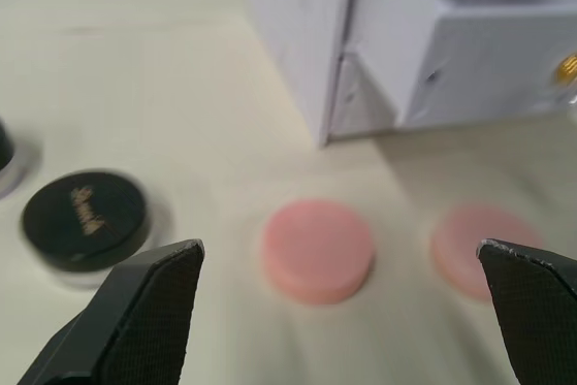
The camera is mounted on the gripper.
- In the camera's image, would moving the round pink-beige makeup sponge seen at (x=317, y=250) straight to the left head it toward the small round black-lidded compact seen at (x=88, y=221)?
[A] yes
[B] no
- A
- If a wiper moved leftward across the whole photo, which would it pass later, the small round black-lidded compact seen at (x=88, y=221) or the round pink-beige makeup sponge seen at (x=317, y=250)?
[A] the small round black-lidded compact
[B] the round pink-beige makeup sponge
- A
